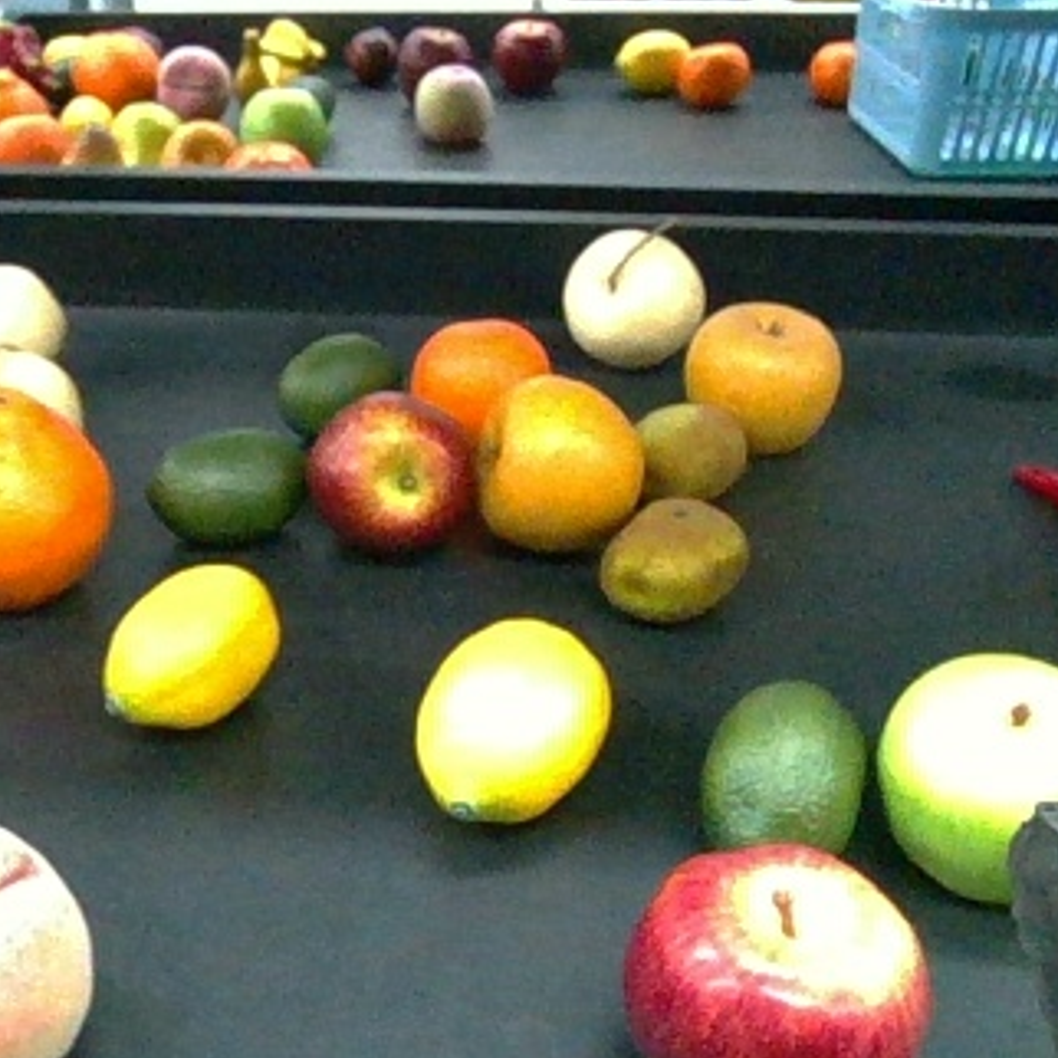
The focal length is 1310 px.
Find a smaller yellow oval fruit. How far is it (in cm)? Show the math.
Location: (192, 648)
Opposite edges: (123, 719), (260, 581)
Apparent span = √((260 - 123)² + (719 - 581)²) = 194 px
Physical span ≈ 8.2 cm
Depth = focal length × physical span / apparent span = 1310 × 8.2 / 194 = 55.4 cm
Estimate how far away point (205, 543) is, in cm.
67.7
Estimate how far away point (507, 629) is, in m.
0.53
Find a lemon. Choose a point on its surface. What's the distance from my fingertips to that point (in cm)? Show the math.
Where the fingertips would meet: at (464, 848), depth ≈ 10.0 cm
Lemon: at (517, 717), depth ≈ 48.6 cm
Forward = object depth - fingertip depth = 48.6 - 10.0 = 38.6 cm
Right of the fingertips ≈ 5.0 cm
Down from the fingertips ≈ 3.8 cm
Straight-line distance = √(forward² + right² + down²) = √(38.6² + 5.0² + 3.8²) = 39.1 cm
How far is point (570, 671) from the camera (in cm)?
50.5
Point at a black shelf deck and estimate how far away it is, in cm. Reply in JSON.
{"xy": [300, 1049], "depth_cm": 41.0}
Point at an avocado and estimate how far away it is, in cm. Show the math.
Location: (786, 767)
Opposite edges: (704, 763), (865, 768)
Apparent span = √((865 - 704)² + (768 - 763)²) = 161 px
Physical span ≈ 5.6 cm
Depth = focal length × physical span / apparent span = 1310 × 5.6 / 161 = 45.6 cm
